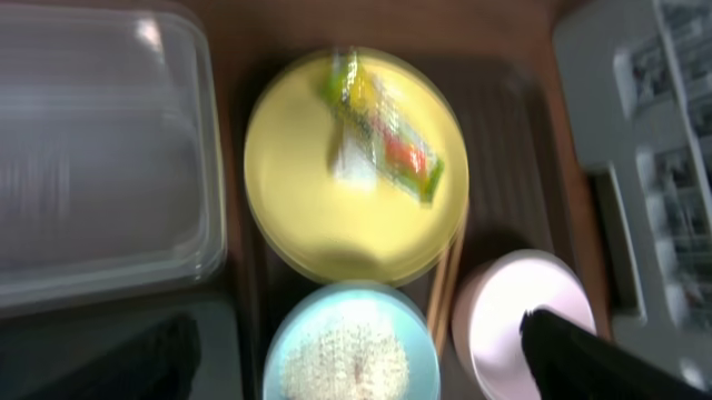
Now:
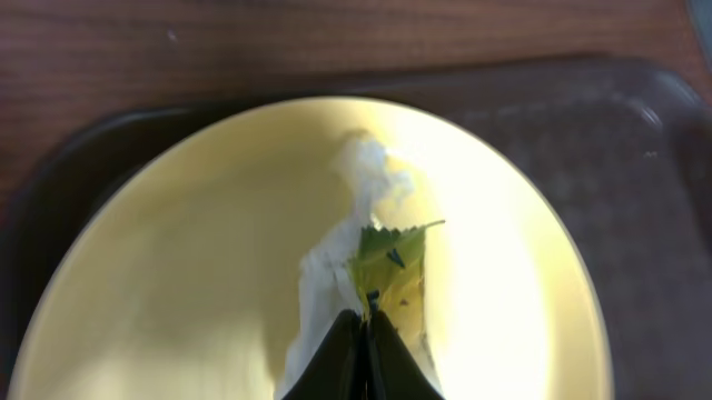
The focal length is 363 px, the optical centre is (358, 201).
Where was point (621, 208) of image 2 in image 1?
[495, 133]
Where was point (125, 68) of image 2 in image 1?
[270, 36]
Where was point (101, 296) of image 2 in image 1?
[268, 122]
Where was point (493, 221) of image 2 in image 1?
[426, 122]
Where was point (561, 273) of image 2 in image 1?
[454, 148]
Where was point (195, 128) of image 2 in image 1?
[299, 66]
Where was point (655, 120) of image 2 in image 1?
[518, 94]
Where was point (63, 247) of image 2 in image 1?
[246, 106]
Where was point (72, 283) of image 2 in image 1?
[261, 113]
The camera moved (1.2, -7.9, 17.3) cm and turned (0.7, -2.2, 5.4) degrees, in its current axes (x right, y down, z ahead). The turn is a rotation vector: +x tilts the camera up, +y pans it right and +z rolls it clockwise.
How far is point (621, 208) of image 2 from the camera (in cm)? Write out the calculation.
In image 1: (495, 133)
Lens distortion: small
Without the rotation = (495, 133) rotated by (-0.7, 2.2, -5.4) degrees = (504, 123)
Parallax in x = 504 − 621 = -117 px
Pixels from centre = 504 − 358 = 146 px
Depth = (focal length × move right − pixels from centre × move ahead) / parallax = (363 × 1.2 − 146 × 17.3) / (-117) = (435.6 − 2525.8) / (-117) = -2090.2 / (-117) = 17.9 cm
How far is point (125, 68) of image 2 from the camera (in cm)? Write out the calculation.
In image 1: (270, 36)
Lens distortion: small
Without the rotation = (270, 36) rotated by (-0.7, 2.2, -5.4) degrees = (270, 51)
Parallax in x = 270 − 125 = 145 px
Pixels from centre = 270 − 358 = -88 px
Depth = (focal length × move right − pixels from centre × move ahead) / parallax = (363 × 1.2 − (-88) × 17.3) / 145 = (435.6 − (-1522.4)) / 145 = 1958 / 145 = 13.5 cm
